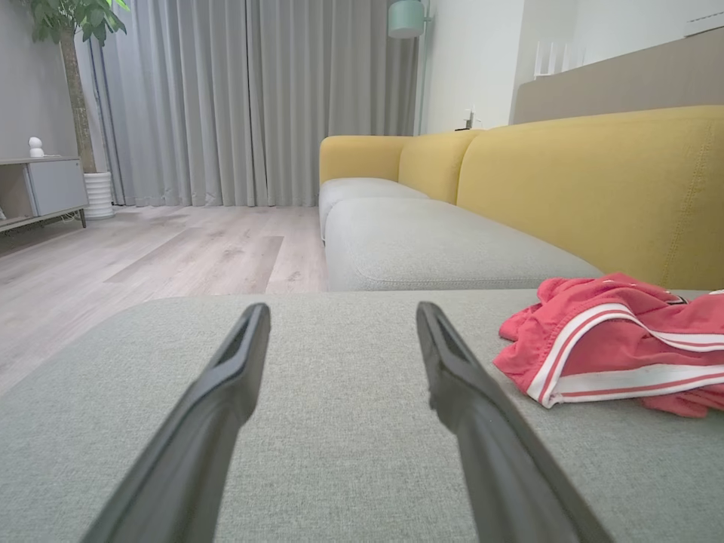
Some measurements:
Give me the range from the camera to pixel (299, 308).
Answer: Pixel (299, 308) sits about 18.4 in away.
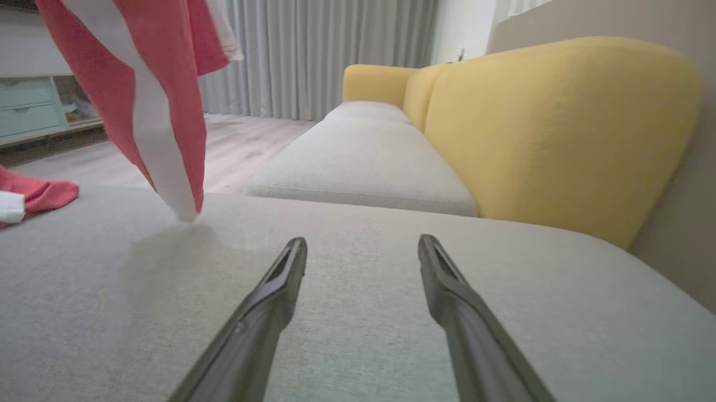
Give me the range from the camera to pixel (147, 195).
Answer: Pixel (147, 195) sits about 17.0 in away.
